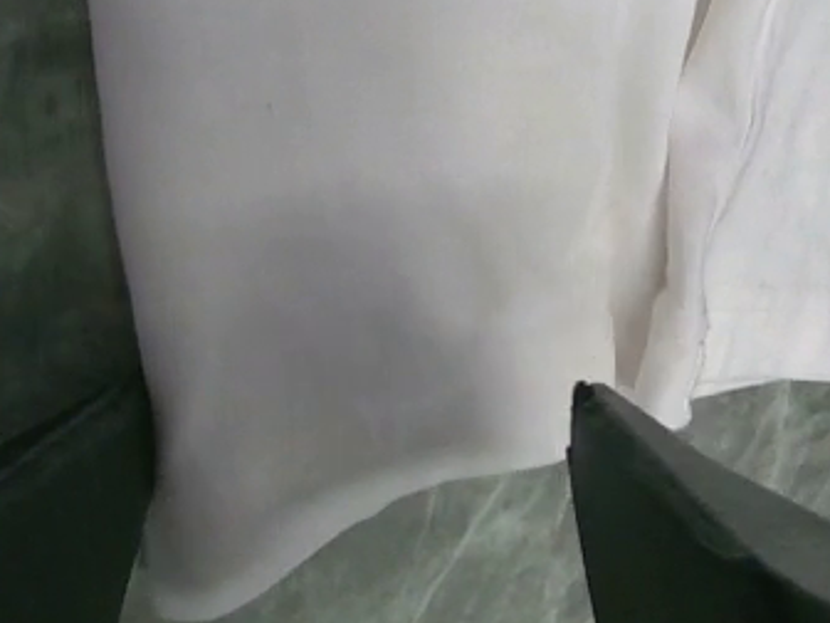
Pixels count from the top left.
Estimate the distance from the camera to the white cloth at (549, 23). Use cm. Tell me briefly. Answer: It's roughly 17.1 centimetres from the lens.
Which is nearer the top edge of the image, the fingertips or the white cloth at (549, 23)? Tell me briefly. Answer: The white cloth at (549, 23) is closer to the top edge than the fingertips.
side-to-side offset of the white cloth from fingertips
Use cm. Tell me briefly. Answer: Just about 3.3 centimetres to the right.
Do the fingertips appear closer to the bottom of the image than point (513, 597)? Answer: No.
